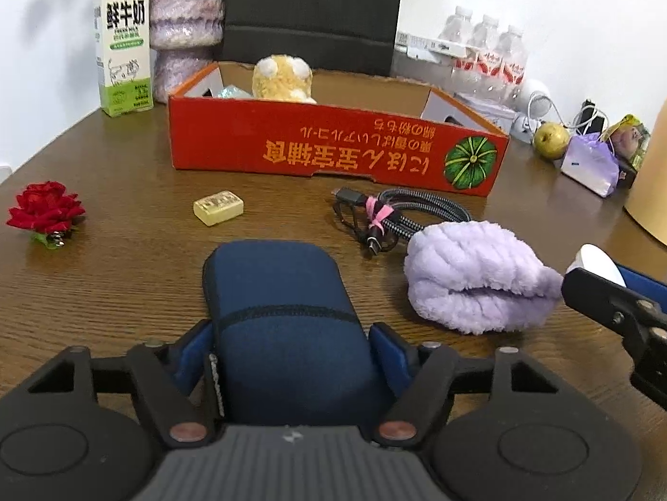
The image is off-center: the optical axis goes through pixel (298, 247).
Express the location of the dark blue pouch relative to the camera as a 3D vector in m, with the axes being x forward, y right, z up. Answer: (0.144, -0.007, -0.026)
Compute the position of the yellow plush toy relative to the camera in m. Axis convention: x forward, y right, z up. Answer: (0.319, -0.011, 0.154)
